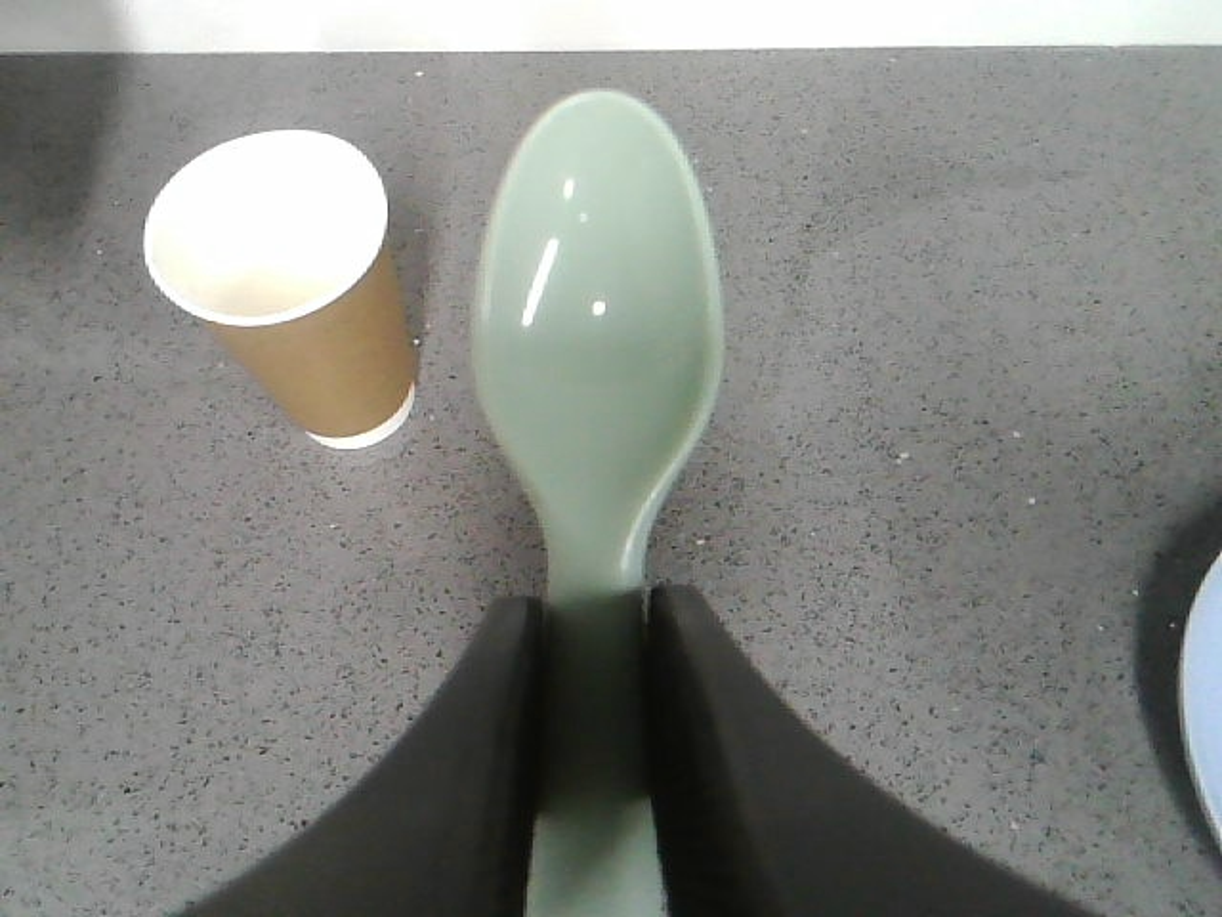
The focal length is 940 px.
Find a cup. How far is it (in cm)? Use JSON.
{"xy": [264, 234], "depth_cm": 39.0}
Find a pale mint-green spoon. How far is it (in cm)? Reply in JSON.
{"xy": [596, 333], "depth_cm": 15.3}
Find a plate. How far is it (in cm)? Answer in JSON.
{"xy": [1203, 639], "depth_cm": 36.8}
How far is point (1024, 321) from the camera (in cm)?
47.0
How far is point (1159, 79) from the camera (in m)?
0.55
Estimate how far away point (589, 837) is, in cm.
10.7
